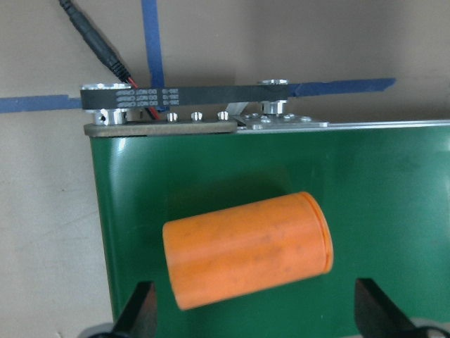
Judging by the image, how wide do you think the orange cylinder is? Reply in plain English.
I'd estimate 1.7 inches.
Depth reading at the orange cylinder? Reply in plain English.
Somewhere near 6.3 inches.
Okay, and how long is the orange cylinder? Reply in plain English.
3.3 inches.
